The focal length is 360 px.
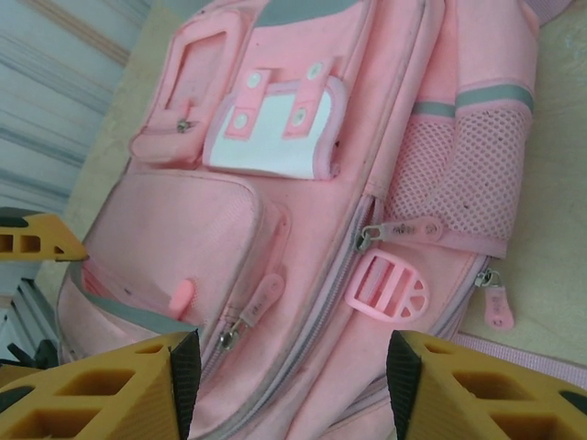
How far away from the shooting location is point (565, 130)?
0.20 meters

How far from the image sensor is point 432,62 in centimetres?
19.6

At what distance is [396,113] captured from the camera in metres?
0.18

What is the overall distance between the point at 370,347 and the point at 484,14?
0.591 ft

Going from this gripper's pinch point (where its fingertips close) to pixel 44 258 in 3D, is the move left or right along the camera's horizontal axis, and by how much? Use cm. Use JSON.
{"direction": "left", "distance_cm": 15.1}

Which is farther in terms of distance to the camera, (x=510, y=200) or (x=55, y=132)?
(x=55, y=132)

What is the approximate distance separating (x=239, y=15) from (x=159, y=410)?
31.5 centimetres

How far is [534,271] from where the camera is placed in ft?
0.64

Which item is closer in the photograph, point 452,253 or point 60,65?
point 452,253

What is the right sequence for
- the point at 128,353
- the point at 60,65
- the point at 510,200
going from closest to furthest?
the point at 128,353 < the point at 510,200 < the point at 60,65

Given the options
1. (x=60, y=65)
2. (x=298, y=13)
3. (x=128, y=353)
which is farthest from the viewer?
(x=60, y=65)

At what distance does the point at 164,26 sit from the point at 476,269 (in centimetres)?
63.5

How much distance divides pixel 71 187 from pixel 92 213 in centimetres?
18.0

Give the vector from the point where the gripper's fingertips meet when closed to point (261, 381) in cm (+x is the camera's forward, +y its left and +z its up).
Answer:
(7.2, 1.6, -4.0)

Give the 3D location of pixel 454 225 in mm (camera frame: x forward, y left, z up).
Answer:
(165, -74, -3)

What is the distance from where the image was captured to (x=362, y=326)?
0.18 m

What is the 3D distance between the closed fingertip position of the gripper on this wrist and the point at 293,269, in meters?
0.09

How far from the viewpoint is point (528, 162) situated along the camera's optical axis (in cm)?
21.1

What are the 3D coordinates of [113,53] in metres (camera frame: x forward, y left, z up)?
(0.682, 0.350, 0.318)

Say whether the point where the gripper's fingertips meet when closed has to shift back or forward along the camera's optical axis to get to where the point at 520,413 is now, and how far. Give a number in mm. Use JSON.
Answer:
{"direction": "back", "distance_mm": 35}

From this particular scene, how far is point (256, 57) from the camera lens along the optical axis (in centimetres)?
26.2

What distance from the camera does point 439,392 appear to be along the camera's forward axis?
0.210 feet

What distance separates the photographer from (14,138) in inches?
24.48

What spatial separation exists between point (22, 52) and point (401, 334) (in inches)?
30.23

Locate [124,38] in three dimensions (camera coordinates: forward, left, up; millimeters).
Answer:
(685, 330, 348)

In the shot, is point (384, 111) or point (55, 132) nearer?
point (384, 111)

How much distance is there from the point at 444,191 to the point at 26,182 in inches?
29.19
